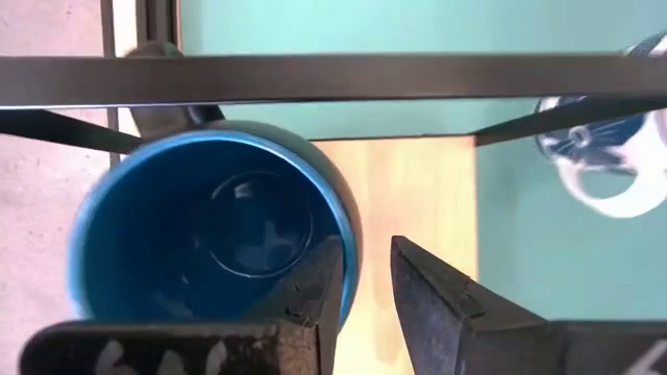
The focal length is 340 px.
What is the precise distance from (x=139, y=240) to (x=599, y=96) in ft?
0.473

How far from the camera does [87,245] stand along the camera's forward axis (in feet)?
0.322

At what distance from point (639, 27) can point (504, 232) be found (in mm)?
198

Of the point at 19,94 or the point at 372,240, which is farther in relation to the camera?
the point at 372,240

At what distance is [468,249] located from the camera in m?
0.221

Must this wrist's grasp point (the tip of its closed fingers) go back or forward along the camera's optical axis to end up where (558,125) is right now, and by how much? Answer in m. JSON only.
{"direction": "forward", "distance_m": 0.037}

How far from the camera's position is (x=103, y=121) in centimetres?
23.7

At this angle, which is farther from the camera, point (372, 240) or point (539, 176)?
point (539, 176)

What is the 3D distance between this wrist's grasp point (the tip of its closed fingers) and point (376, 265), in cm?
10.9

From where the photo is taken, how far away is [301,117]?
25.0 cm

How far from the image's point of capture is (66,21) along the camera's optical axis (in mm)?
230

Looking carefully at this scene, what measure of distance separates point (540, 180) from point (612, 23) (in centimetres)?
13.8

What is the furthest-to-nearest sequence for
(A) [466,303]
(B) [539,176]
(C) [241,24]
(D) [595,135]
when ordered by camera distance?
(B) [539,176] → (C) [241,24] → (D) [595,135] → (A) [466,303]

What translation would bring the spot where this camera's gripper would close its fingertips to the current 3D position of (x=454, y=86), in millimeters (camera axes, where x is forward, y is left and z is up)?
(-35, -16, 42)

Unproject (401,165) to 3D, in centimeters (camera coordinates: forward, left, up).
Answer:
(21.2, -4.1, 1.6)

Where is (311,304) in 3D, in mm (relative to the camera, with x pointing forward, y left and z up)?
(63, 5, -21)

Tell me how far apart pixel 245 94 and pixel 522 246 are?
0.269m

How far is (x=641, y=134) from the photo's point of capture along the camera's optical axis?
0.174m

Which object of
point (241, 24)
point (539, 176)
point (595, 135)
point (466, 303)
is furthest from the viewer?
point (539, 176)

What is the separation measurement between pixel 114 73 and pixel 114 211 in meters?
0.051

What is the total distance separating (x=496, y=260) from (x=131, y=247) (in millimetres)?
254

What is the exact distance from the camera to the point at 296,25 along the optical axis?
24.6cm

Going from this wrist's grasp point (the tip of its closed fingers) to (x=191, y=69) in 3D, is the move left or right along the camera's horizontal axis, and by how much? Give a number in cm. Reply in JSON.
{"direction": "left", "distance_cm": 4.1}

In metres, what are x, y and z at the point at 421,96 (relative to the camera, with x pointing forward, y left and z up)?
(0.075, -0.019, 0.021)

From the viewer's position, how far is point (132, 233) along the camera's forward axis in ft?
0.381

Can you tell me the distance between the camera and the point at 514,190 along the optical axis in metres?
0.268
